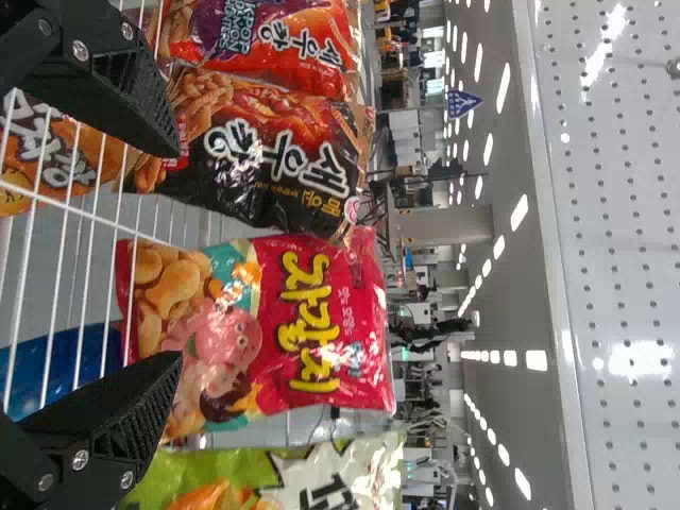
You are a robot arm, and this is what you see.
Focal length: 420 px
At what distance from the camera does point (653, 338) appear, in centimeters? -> 34.6 centimeters
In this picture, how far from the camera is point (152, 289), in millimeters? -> 342 millimeters
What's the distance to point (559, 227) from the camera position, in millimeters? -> 379 millimeters
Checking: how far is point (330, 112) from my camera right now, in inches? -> 15.8 inches
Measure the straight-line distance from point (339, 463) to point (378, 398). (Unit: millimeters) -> 64 millimeters
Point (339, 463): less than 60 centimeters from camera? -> Yes
